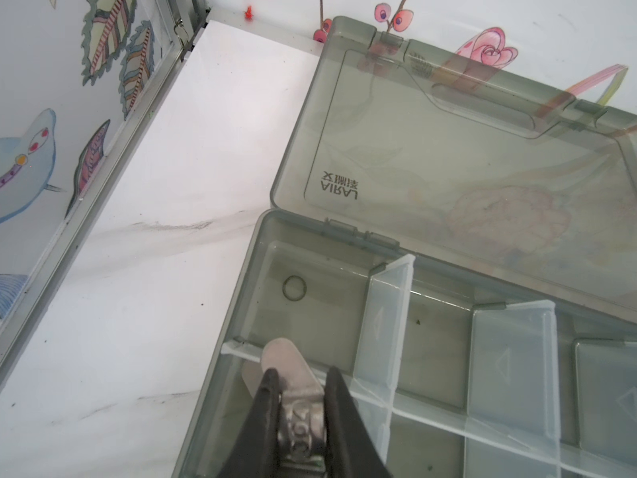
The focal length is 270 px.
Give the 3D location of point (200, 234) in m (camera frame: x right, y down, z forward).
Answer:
(-0.080, -0.003, 0.177)

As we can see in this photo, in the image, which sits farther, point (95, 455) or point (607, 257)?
point (607, 257)

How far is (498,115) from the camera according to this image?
0.246 metres

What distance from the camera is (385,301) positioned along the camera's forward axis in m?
0.145

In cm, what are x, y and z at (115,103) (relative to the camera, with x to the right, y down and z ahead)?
(-18.2, -11.3, 22.6)

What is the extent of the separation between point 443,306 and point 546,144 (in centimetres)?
17.6

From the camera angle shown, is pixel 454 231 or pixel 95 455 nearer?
pixel 95 455

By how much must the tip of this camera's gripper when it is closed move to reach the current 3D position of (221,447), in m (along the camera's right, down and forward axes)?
(-0.047, 0.057, 0.050)

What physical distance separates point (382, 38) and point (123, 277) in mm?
277

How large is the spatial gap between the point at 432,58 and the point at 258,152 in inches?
7.29

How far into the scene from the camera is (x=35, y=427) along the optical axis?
0.445 feet

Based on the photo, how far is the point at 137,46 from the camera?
0.759ft

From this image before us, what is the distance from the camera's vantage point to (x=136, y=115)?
0.814 feet

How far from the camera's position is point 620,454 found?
0.158 m

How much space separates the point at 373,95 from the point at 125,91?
0.733 ft

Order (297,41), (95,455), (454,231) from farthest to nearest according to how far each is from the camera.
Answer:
1. (297,41)
2. (454,231)
3. (95,455)

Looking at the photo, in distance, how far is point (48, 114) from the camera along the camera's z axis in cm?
17.4

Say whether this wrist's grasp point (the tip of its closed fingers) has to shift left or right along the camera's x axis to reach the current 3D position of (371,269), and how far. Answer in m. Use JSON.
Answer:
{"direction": "right", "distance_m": 0.040}

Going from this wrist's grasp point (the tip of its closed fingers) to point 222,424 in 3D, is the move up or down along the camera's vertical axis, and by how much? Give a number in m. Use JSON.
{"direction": "down", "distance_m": 0.047}

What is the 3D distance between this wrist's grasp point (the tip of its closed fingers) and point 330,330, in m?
0.078

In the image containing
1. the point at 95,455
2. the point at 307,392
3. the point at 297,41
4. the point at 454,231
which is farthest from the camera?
the point at 297,41

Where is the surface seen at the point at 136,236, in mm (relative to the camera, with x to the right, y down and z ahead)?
(-120, -2, 170)

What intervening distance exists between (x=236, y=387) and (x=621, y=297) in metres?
0.267

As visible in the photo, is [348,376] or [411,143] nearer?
[348,376]

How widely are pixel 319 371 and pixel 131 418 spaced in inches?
4.16

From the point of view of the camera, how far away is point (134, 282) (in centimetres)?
16.2

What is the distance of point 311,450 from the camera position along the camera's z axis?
63 mm
